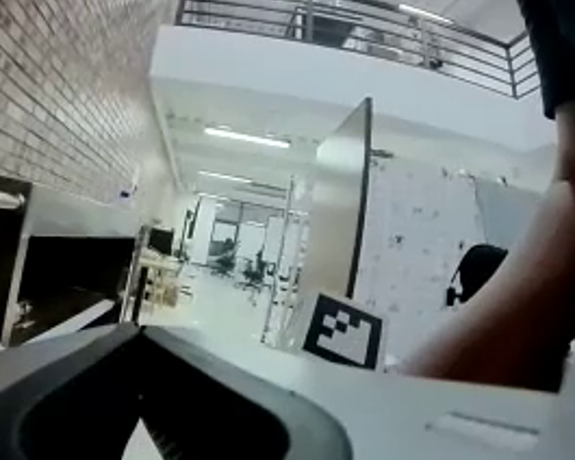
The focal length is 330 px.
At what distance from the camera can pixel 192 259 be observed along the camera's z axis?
5.23 m

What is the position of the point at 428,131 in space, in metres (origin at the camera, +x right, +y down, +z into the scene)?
(1.485, -0.941, 3.474)

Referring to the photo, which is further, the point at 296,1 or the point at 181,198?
the point at 181,198

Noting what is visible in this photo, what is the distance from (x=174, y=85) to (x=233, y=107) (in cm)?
73.2

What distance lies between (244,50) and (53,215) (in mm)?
3052

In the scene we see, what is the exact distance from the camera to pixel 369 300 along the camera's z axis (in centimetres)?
247.5

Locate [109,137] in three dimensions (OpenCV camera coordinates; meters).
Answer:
(-1.178, -0.625, 1.947)

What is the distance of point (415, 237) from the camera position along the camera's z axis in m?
2.58

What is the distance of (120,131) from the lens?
2183mm

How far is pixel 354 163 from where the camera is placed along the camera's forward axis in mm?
1701

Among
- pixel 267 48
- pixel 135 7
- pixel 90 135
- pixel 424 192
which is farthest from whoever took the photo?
pixel 267 48

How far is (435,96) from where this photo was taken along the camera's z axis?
342.4cm

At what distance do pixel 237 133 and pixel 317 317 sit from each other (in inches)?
169.24

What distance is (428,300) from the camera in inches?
102.11

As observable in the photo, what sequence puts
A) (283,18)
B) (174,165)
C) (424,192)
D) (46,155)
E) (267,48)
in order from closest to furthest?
(46,155) < (424,192) < (267,48) < (283,18) < (174,165)

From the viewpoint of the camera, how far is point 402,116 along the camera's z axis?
3.32 metres

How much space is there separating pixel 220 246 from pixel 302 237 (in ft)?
7.29

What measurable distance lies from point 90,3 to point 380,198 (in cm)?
224.0

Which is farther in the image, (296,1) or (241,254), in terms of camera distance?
(241,254)

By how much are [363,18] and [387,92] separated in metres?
1.08

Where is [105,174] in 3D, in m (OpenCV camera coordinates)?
(-1.249, -0.371, 2.032)

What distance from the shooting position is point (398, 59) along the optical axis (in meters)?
3.70

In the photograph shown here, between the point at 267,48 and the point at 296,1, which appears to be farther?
the point at 296,1
